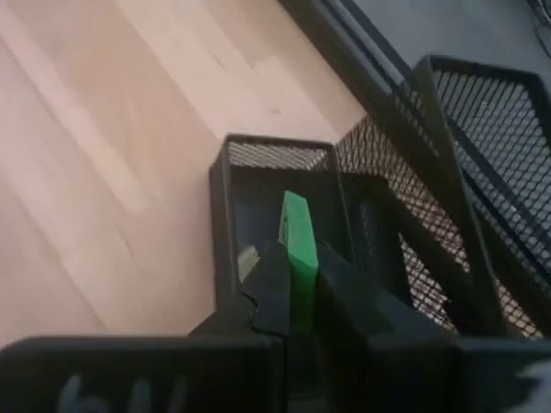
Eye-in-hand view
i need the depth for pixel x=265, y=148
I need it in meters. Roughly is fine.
0.17
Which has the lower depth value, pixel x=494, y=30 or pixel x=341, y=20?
pixel x=341, y=20
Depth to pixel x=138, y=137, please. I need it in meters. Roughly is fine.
0.18
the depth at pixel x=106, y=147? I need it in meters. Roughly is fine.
0.17
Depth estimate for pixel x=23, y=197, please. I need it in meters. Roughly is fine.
0.15
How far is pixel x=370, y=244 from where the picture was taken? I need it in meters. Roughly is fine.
0.17
